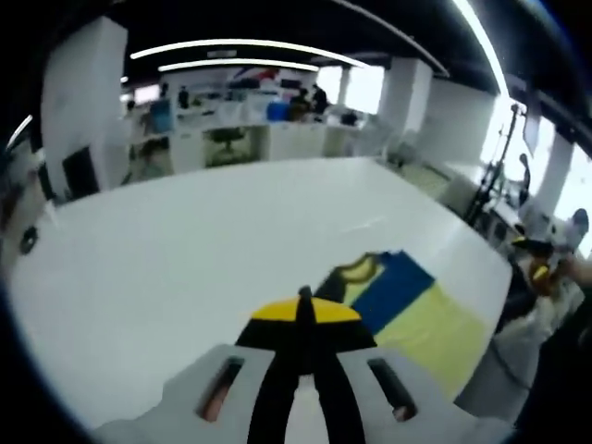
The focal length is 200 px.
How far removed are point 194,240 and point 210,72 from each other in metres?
6.838

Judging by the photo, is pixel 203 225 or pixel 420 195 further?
pixel 420 195

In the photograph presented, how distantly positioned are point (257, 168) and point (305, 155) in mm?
1748

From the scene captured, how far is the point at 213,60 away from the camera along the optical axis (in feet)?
13.752

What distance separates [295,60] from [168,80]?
172.96 inches

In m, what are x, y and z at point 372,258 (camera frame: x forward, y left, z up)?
(0.508, -0.189, -0.114)

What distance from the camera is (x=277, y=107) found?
7.104ft

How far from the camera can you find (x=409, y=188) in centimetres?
98.0

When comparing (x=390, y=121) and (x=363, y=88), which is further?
(x=363, y=88)

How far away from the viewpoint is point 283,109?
2192mm

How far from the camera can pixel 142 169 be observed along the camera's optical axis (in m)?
1.952

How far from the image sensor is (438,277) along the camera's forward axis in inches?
18.45

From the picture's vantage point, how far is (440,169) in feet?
13.334

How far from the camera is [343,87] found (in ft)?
17.905

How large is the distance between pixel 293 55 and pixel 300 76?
2.822ft

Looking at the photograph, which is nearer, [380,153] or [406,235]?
[406,235]

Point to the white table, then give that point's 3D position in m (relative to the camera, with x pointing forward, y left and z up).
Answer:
(185, 240), at (0.471, 0.325, -0.067)

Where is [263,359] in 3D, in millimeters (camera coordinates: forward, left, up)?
(53, 14, -48)
